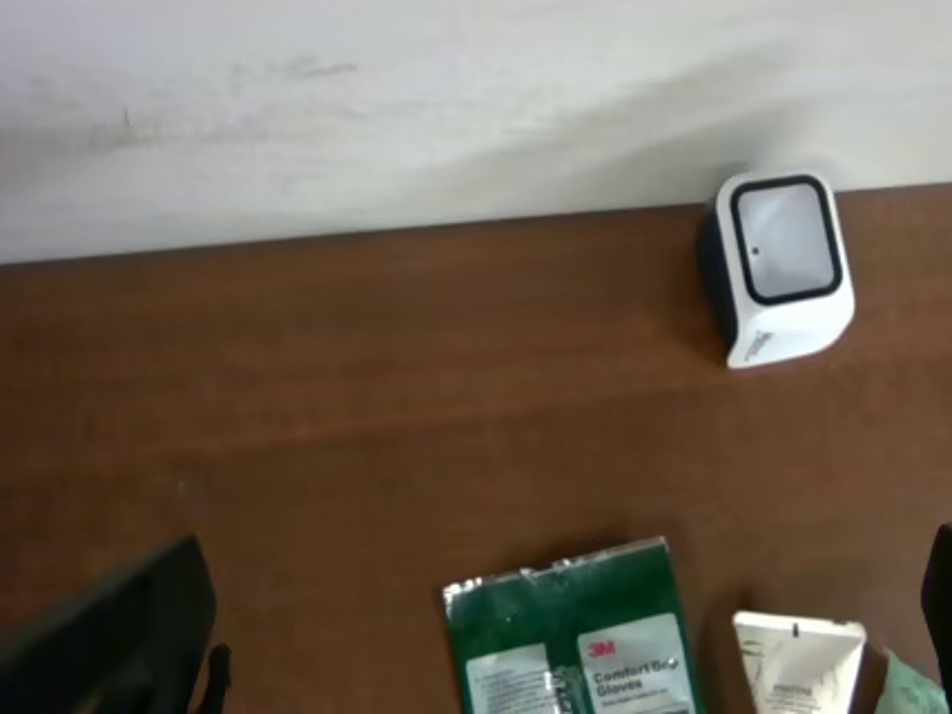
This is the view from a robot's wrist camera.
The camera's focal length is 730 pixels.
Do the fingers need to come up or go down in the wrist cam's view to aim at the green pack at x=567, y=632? down
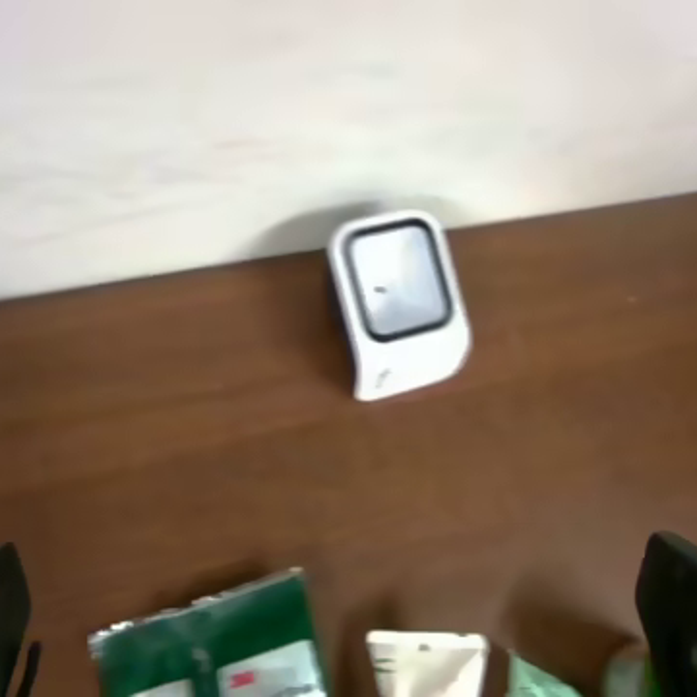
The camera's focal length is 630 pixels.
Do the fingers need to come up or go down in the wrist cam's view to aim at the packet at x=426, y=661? down
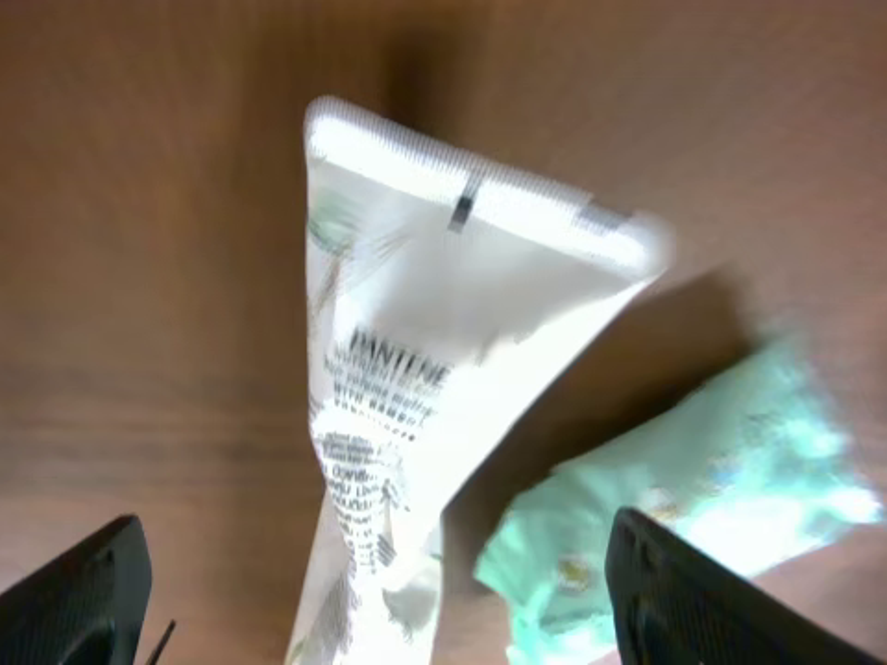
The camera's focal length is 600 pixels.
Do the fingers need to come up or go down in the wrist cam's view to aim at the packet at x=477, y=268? up
